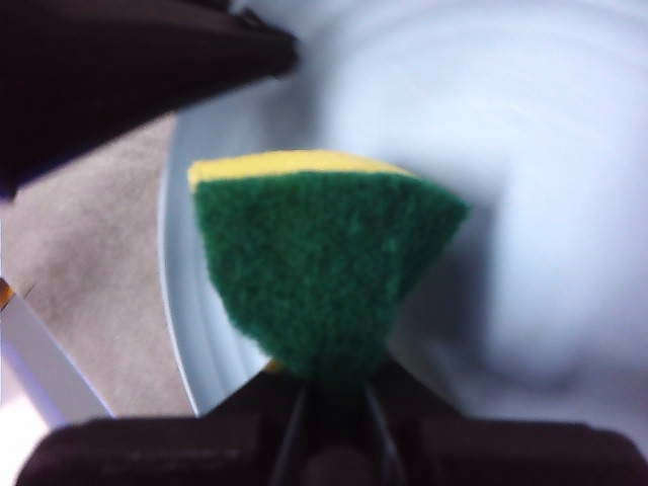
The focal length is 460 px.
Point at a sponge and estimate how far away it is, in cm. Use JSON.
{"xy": [320, 237], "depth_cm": 8.4}
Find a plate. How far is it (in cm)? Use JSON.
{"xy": [511, 101], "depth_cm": 12.2}
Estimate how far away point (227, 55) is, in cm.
13.9
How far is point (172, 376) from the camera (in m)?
0.282
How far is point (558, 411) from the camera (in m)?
0.125
